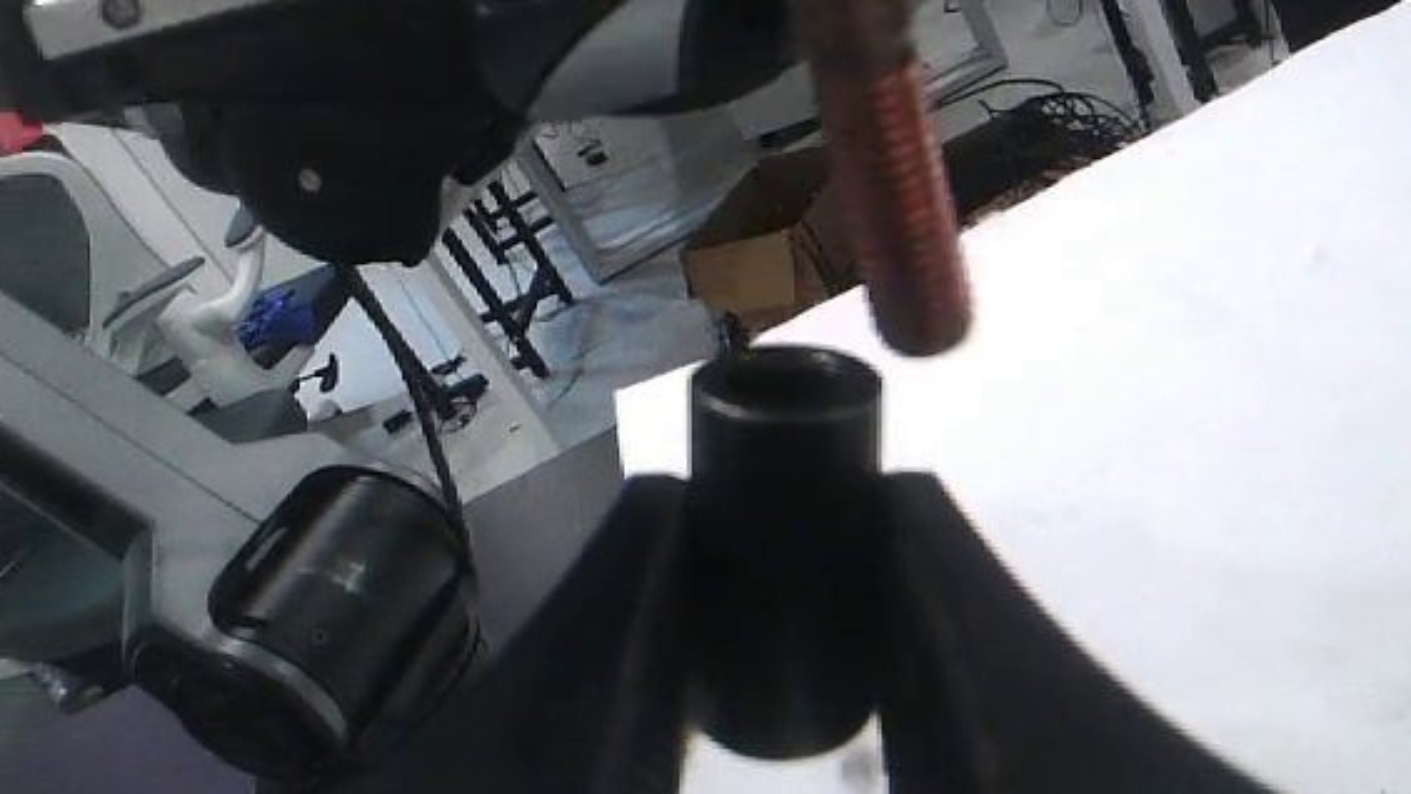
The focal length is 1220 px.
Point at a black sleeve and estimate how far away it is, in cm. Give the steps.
Pixel: (787, 543)
Opposite edges: (784, 345), (784, 760)
Size in pixels = 760 − 345 = 415 px
Physical size ≈ 3.6 cm
Distance from the camera = focal length × physical size ÷ size in pixels = 1220 × 3.6 ÷ 415 = 10.6 cm
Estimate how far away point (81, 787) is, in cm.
60.9
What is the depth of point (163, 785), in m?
0.572
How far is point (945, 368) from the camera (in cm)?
63.8
